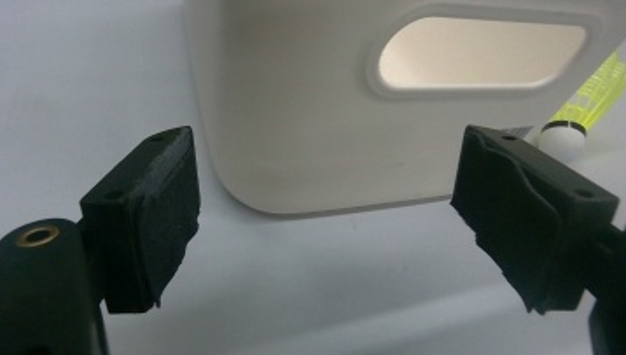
Quick one: depth of the bin at (385, 79)?
1: 8.6 centimetres
2: 12.3 centimetres
3: 17.5 centimetres
4: 25.1 centimetres
-> 2
What's the z-distance of the shuttlecock at (583, 109) from the camera?
1: 7.2 centimetres
2: 11.2 centimetres
3: 26.6 centimetres
4: 17.3 centimetres
-> 3
Need depth of the point at (173, 208) from the camera.
1: 8.5 centimetres
2: 4.5 centimetres
3: 16.0 centimetres
-> 1
For this image, determine the depth of the point at (495, 93).
1: 8.2 centimetres
2: 14.6 centimetres
3: 25.9 centimetres
4: 46.0 centimetres
-> 2
Could you estimate how far the point at (439, 65) is from the camera?
1: 7.4 centimetres
2: 11.4 centimetres
3: 27.3 centimetres
4: 17.7 centimetres
-> 3
